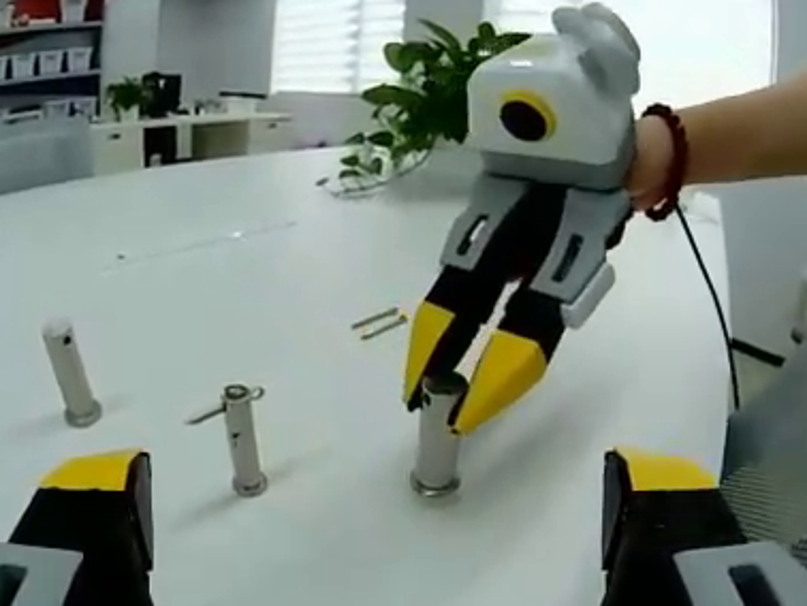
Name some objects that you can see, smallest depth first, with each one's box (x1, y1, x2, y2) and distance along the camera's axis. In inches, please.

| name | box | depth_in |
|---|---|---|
| green potted plant | [339, 19, 529, 179] | 32.6 |
| white desk | [92, 113, 292, 175] | 98.8 |
| green potted plant | [105, 75, 147, 122] | 111.8 |
| white storage bin | [11, 53, 36, 79] | 132.4 |

